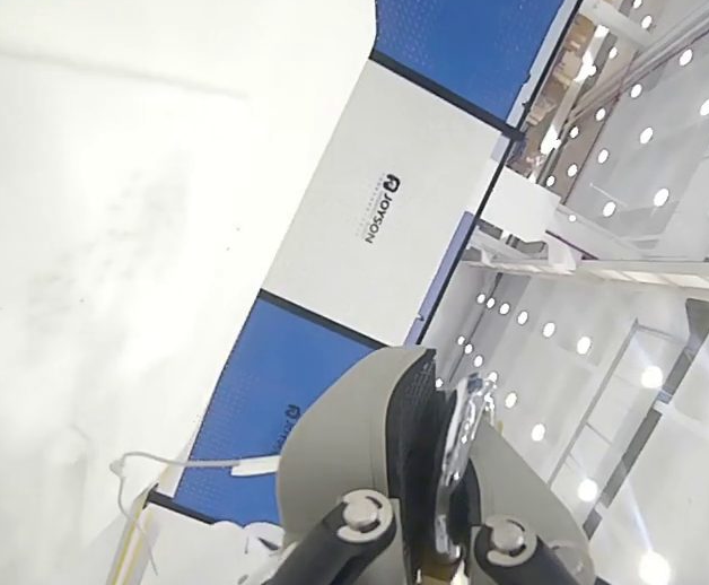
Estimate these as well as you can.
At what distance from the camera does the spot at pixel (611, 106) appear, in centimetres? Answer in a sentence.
Seen from the camera, the spot at pixel (611, 106) lies at a depth of 785.8 centimetres.
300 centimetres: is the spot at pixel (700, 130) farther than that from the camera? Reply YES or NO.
YES
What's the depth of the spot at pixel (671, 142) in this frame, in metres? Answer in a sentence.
Relative to the camera, the spot at pixel (671, 142) sits at a depth of 6.647 metres.
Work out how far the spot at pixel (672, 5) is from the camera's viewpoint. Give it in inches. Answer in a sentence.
The spot at pixel (672, 5) has a depth from the camera of 267.7 inches.
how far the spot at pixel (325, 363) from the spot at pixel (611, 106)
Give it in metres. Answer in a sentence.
Taking depth into account, the spot at pixel (325, 363) and the spot at pixel (611, 106) are 6.713 metres apart.
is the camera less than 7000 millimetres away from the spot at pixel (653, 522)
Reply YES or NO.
YES
